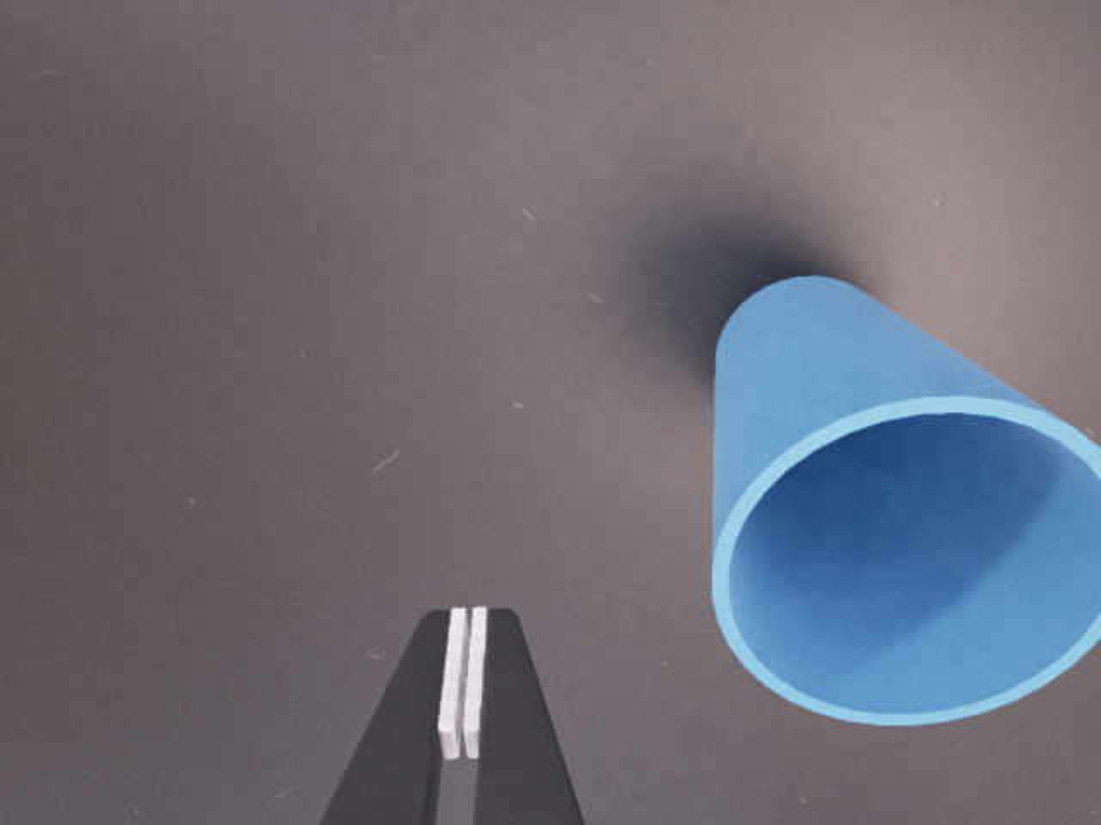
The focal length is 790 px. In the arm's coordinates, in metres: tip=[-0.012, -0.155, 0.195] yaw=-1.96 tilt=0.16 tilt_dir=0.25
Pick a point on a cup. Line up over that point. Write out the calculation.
Cup: at (893, 514)
Spot straight below the gripper: (567, 255)
Gap right in the picture ~ 0.087 m
Gap up in the picture ~ -0.056 m
Picture right, in the arm's axes = (cos(yaw), sin(yaw)) = (cos(-1.96), sin(-1.96)) = (-0.379, -0.925)
Picture up, in the arm's axes = (-sin(yaw), cos(yaw)) = (0.925, -0.379)
Move = gap right * picture right + gap up * picture up = 0.087 * (-0.379, -0.925) + (-0.056) * (0.925, -0.379) = (-0.085, -0.059) m
Target = tip + move = (-0.012, -0.155) + (-0.085, -0.059) = (-0.097, -0.214) m
Length of the move = sqrt((-0.085)**2 + (-0.059)**2) = 0.103 m
Lined up before the move (within 0.02 m)? 0.103 >= 0.02, so no
